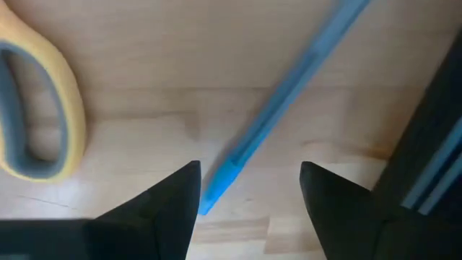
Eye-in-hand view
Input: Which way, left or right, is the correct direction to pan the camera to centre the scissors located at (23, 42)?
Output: left
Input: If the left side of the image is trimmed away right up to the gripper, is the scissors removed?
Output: yes
